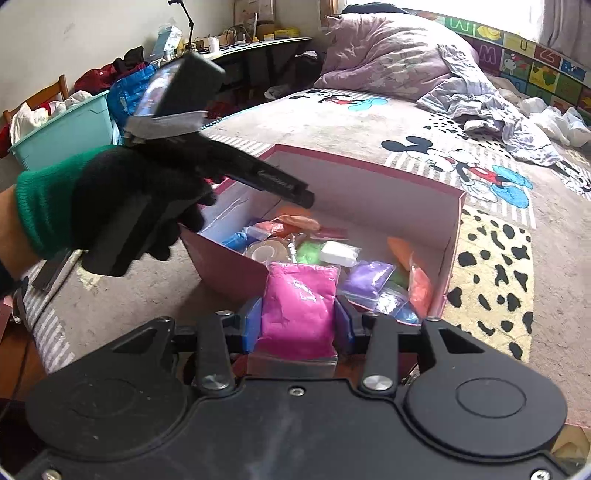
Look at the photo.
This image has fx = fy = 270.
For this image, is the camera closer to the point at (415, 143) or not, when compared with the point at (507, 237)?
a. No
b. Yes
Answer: a
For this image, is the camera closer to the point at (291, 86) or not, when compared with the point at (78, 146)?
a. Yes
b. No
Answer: b
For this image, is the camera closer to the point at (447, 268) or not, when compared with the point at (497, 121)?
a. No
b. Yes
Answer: b
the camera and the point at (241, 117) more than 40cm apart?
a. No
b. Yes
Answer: b
